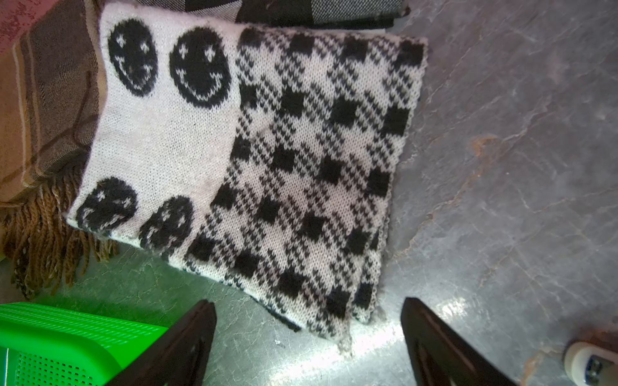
Question: Before approaching the folded scarf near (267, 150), how far must I move horizontally and vertically to be lined up? Roughly is fine. Reply in plain English.
Answer: In the plane at right angles to the fingers, the tool must move to align with the folded scarf by 3 cm to the left and 4 cm up.

Question: How far is it, along the gripper's heading, from the fingertips to the folded scarf? Roughly is fine. Reply in plain English.
Answer: In the pointing direction, the distance still to close between the jaws and the folded scarf is 11 cm.

